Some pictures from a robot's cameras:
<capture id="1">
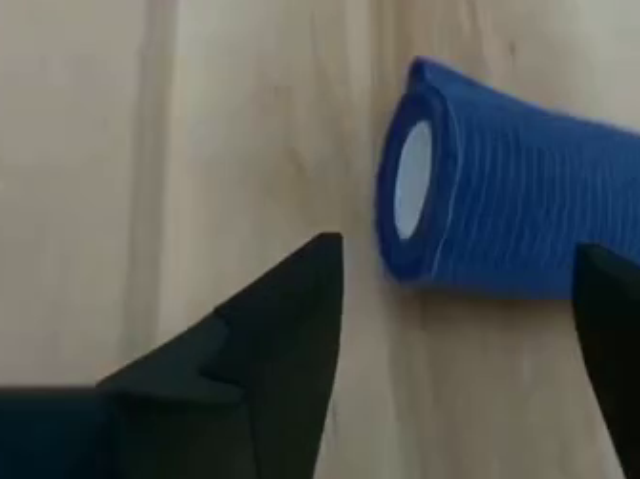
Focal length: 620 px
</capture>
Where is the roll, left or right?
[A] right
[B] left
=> A
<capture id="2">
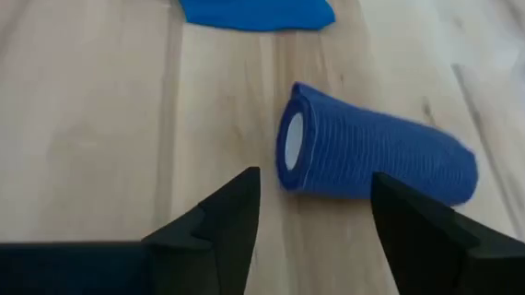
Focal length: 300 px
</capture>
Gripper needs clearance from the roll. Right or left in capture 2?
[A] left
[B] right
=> A
